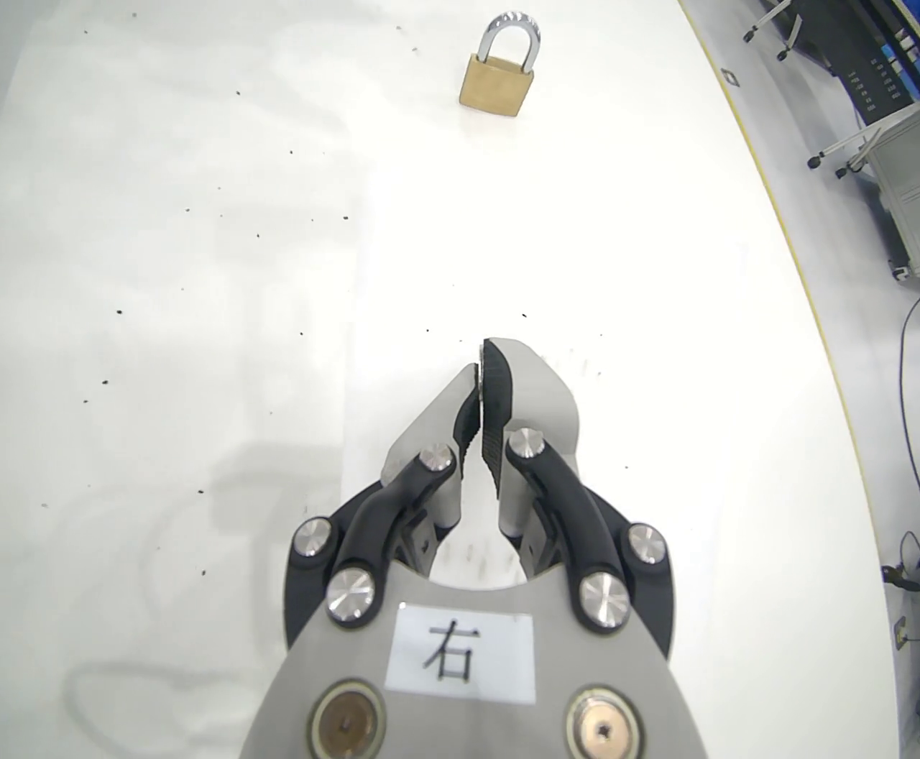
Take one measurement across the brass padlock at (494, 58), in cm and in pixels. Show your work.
True span ≈ 4.0 cm
Opposite edges: (473, 53), (532, 69)
Span in the image = √((532 − 473)² + (69 − 53)²) = 61 px
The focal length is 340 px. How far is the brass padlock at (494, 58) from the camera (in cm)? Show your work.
Depth = focal length × true span / span in the image = 340 × 4.0 / 61 = 22.3 cm
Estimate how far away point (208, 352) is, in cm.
16.5
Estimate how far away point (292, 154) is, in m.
0.20
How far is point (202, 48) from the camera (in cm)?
20.3
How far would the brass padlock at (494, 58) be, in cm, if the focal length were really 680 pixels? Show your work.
Depth = focal length × true span / span in the image = 680 × 4.0 / 61 = 44.6 cm
